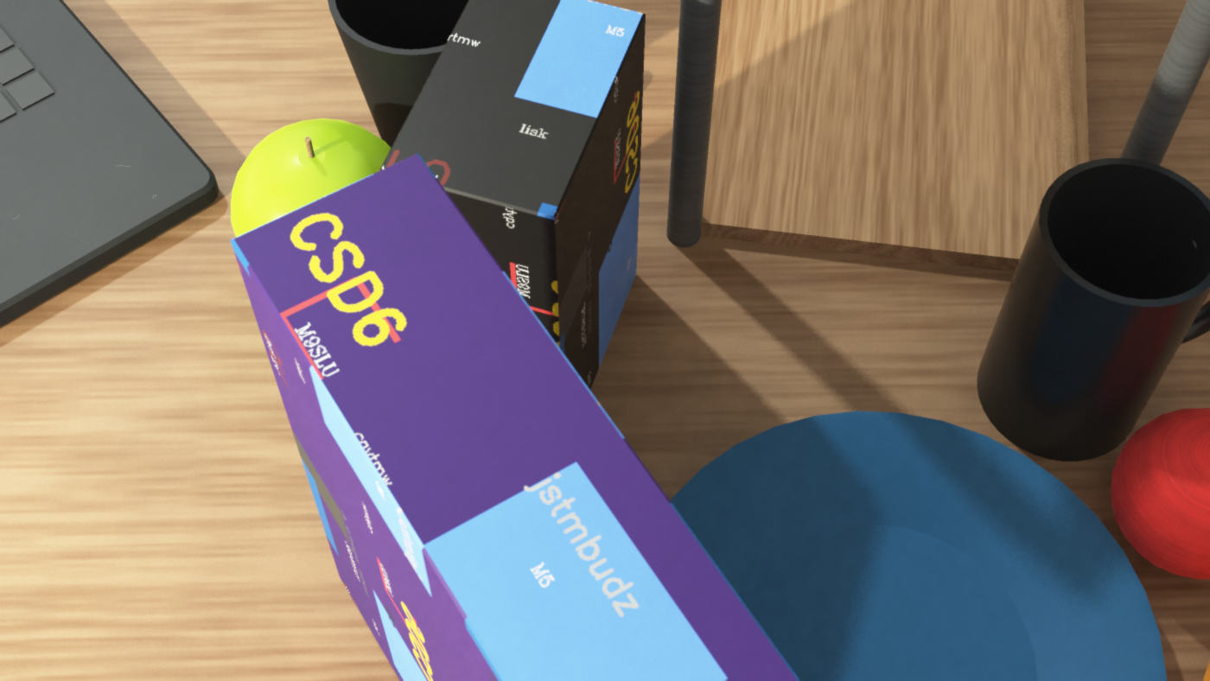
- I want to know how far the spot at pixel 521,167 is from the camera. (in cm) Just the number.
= 51.0
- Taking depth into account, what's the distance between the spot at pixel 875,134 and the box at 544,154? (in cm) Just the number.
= 24.3
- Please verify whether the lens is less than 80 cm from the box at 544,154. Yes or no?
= Yes.
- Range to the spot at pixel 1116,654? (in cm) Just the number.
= 56.9
